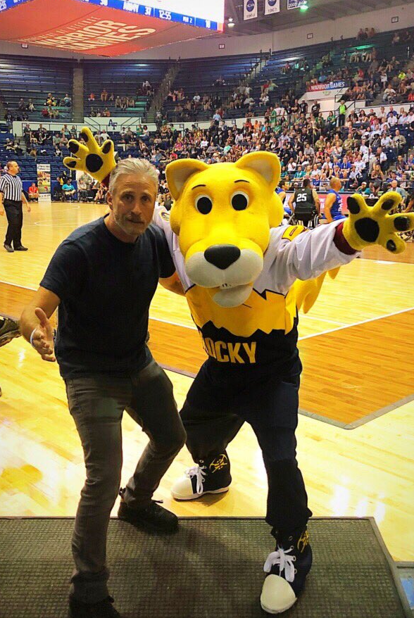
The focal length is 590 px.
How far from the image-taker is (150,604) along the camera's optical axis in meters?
2.07

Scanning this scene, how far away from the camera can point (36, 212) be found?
20175 mm

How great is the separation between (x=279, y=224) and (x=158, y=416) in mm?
875

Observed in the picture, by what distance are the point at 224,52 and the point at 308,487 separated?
1223 inches

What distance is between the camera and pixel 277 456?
2.16 meters

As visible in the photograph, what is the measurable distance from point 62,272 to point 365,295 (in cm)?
552

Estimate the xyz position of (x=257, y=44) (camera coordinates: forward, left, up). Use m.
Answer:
(29.29, -2.52, 13.26)

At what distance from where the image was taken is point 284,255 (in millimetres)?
2137

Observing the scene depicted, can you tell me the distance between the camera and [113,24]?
17.0 m

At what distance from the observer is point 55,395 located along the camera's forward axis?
3960 millimetres

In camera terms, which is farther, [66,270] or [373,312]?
[373,312]

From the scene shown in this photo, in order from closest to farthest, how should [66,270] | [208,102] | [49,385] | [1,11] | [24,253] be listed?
1. [66,270]
2. [49,385]
3. [24,253]
4. [1,11]
5. [208,102]

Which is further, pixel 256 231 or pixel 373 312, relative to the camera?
pixel 373 312

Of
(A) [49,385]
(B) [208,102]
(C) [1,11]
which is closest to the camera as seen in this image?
(A) [49,385]

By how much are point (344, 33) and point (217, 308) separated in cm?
2731

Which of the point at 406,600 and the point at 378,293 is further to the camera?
the point at 378,293

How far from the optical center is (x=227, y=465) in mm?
2768

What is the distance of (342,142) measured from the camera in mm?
20648

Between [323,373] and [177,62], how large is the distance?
3024 centimetres

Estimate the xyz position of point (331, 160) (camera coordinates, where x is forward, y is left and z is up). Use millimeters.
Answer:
(19643, -4160, 4962)

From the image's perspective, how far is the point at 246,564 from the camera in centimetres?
227

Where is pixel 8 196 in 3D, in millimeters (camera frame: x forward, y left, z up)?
(9934, 3344, 1907)

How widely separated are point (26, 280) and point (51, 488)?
17.6 feet
